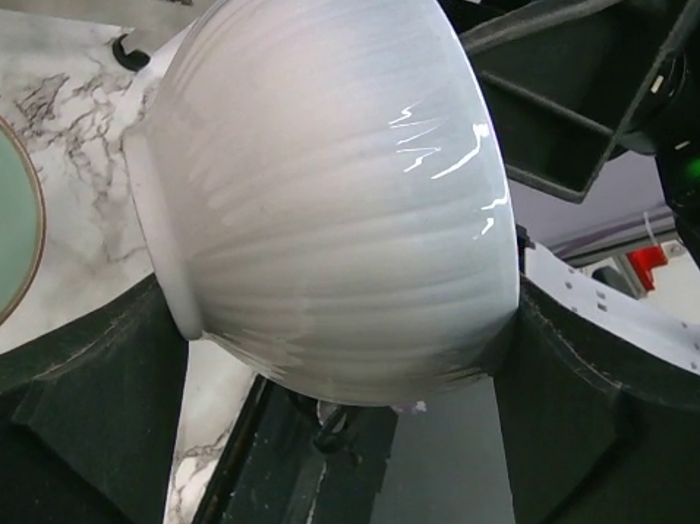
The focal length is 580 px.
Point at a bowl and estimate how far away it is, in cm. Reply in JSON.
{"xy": [319, 195], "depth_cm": 9.8}
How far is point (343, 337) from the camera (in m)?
0.106
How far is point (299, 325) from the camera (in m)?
0.107
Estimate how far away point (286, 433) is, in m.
0.378
